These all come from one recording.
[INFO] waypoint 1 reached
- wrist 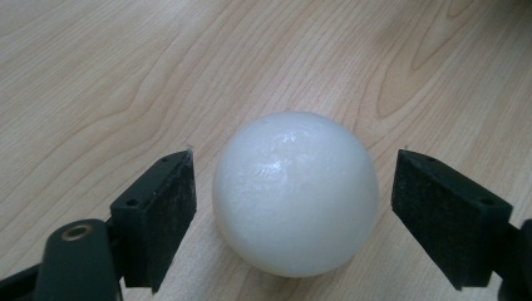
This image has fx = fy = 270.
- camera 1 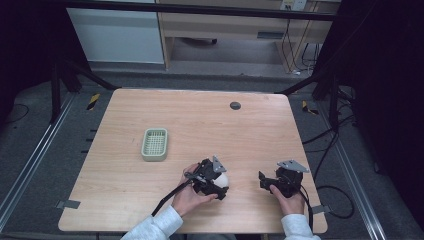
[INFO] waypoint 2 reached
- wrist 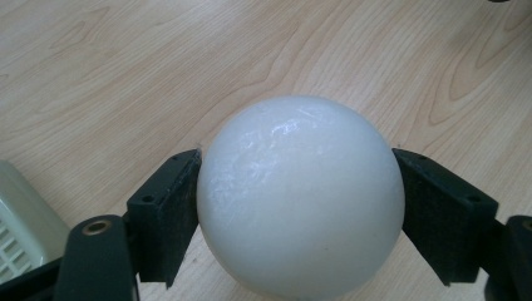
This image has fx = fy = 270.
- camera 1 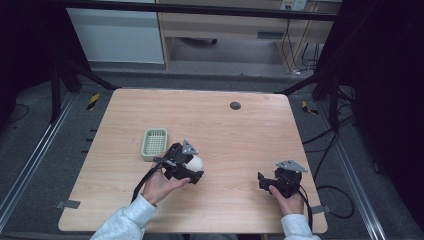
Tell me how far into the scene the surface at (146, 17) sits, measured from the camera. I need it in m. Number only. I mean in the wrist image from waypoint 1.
0.178
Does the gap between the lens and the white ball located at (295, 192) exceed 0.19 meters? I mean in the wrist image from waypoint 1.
No.
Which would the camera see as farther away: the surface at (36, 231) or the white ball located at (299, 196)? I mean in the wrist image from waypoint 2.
surface at (36, 231)
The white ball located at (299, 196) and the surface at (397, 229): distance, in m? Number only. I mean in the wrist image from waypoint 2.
0.032
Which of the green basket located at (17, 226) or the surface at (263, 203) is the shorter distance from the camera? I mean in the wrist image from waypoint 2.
surface at (263, 203)
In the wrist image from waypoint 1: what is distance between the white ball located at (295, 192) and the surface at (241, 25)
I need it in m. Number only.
0.124
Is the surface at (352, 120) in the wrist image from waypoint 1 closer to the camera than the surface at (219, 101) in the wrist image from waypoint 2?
Yes.
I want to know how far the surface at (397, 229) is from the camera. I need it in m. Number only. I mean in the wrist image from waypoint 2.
0.078
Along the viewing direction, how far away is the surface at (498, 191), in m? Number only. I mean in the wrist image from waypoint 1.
0.132
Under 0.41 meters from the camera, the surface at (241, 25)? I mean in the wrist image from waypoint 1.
Yes.
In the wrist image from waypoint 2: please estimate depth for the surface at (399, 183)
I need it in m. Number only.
0.080
